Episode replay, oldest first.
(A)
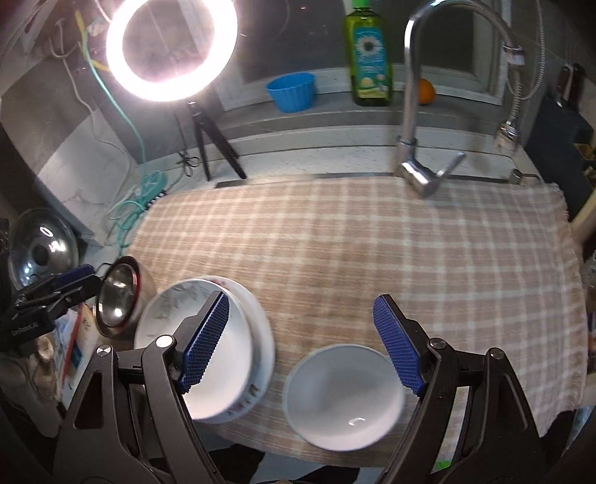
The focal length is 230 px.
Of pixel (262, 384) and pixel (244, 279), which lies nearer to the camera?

Pixel (262, 384) is nearer.

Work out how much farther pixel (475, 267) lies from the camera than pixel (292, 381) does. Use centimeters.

Approximately 6.5 cm.

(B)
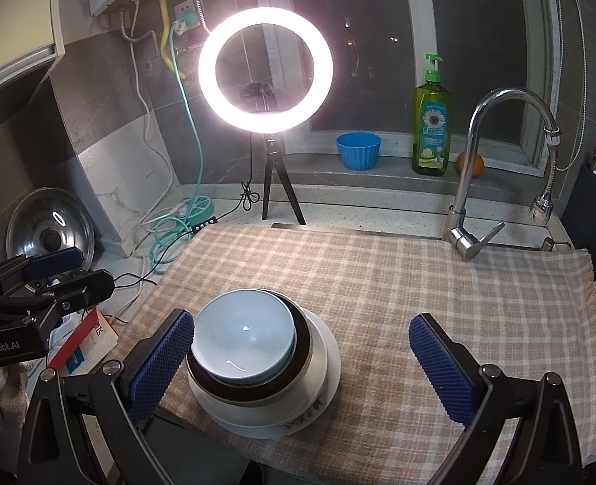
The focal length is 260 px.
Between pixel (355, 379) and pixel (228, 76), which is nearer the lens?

Pixel (355, 379) is closest.

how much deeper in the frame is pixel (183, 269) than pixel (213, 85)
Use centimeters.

Estimated 8.5 cm.

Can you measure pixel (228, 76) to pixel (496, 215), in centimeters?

70.9 cm or so.

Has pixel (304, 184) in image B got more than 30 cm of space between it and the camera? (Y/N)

Y

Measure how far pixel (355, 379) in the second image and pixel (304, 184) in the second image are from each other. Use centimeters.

That's roughly 49.0 cm.

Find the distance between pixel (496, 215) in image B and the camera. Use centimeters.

Estimated at 51.4 cm.

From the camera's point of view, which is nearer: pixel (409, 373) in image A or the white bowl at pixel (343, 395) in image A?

Pixel (409, 373) in image A is nearer.

